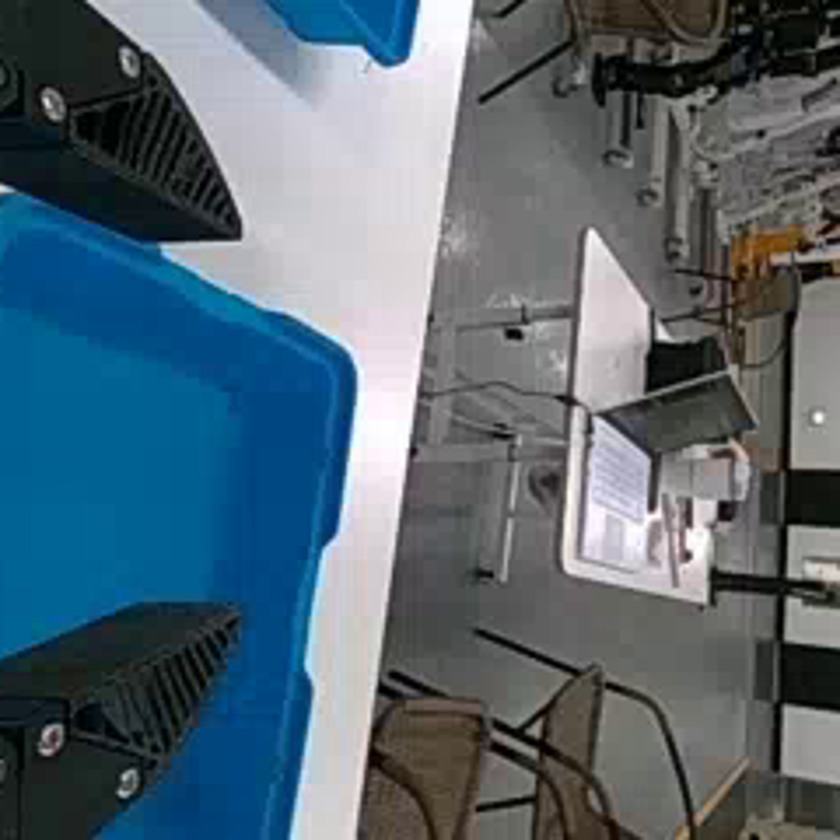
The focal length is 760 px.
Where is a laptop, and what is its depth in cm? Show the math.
Pixel: (687, 414)
Opposite edges: (582, 537), (710, 375)
Size in pixels = √((710 − 582)² + (537 − 375)²) = 206 px
Physical size ≈ 33.8 cm
Distance = focal length × physical size ÷ size in pixels = 760 × 33.8 ÷ 206 = 124.7 cm
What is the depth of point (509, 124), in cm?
264.6
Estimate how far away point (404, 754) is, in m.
1.30
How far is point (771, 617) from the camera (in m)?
9.26
